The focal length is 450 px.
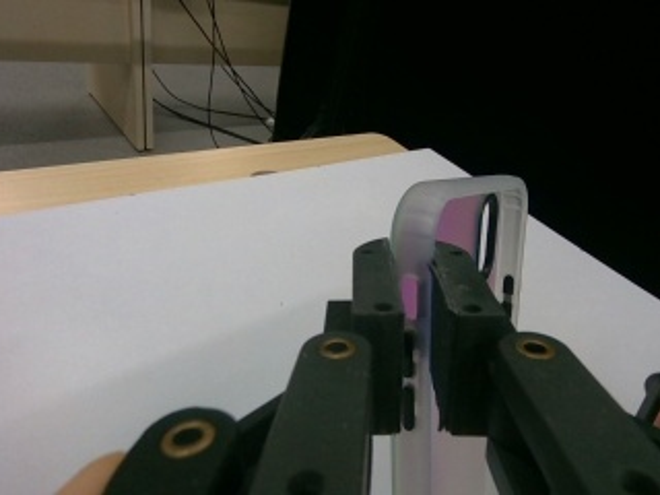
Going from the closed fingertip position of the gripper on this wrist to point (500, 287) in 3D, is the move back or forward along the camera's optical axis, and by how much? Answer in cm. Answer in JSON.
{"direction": "forward", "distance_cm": 4.8}

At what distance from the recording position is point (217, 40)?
1.59m

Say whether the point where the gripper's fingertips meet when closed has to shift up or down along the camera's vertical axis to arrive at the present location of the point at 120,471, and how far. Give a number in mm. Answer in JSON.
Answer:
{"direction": "down", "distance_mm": 18}

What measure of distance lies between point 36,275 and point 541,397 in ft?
1.10

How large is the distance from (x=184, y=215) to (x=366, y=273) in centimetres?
32.7

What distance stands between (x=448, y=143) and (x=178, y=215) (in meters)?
1.00

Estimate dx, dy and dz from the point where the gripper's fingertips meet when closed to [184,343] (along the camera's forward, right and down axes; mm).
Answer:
(179, -111, 53)

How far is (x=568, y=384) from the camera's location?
60 millimetres

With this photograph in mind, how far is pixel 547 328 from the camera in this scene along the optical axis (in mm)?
373

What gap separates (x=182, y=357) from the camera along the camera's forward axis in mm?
282

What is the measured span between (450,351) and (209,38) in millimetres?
1727

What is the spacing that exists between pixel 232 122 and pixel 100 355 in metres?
1.89

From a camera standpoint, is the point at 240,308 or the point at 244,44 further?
the point at 244,44

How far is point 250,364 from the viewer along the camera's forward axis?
289mm

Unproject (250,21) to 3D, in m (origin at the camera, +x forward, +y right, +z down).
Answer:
(1.622, -0.278, -0.805)

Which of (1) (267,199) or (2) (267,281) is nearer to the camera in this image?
(2) (267,281)

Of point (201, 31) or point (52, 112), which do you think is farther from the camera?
point (52, 112)

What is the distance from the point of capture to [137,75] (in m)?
1.56

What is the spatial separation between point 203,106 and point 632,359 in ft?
6.72

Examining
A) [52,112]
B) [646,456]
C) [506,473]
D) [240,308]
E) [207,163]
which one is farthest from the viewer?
[52,112]

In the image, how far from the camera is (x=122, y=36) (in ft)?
4.80

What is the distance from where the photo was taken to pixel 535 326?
371 millimetres

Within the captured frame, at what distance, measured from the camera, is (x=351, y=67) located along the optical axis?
138.8cm

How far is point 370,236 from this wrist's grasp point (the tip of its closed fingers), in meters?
0.32

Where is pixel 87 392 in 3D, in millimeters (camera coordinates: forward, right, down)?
(253, -130, 79)

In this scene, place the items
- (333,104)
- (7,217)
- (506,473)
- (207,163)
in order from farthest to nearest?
(333,104), (207,163), (7,217), (506,473)

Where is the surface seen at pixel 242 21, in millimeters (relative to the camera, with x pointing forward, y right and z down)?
(1608, -304, -797)
